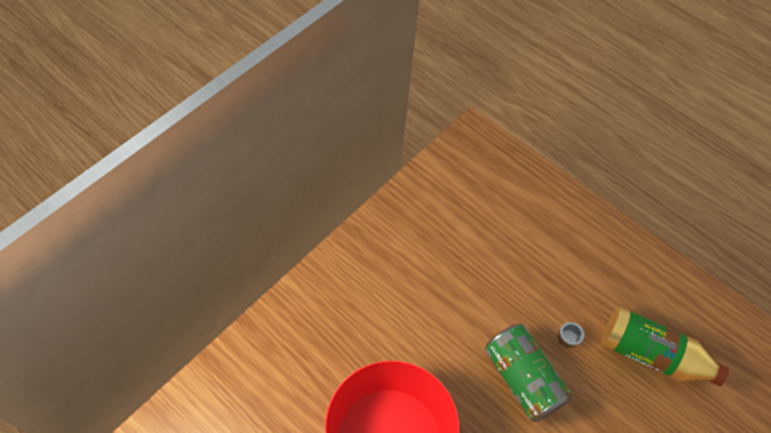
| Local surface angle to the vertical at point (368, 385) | 9° |
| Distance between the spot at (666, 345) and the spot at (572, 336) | 12.9 cm |
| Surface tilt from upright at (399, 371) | 6° |
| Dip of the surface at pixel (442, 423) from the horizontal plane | 80° |
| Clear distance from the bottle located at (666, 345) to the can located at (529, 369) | 8.8 cm |
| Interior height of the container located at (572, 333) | 2.0 cm |
